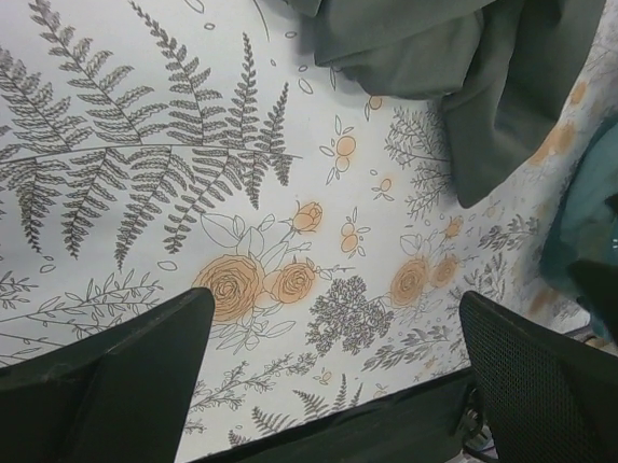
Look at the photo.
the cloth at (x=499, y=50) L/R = right
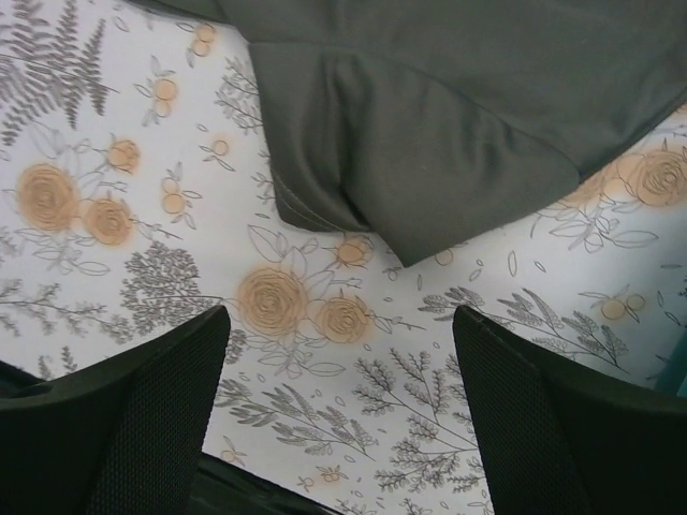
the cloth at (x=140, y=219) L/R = left
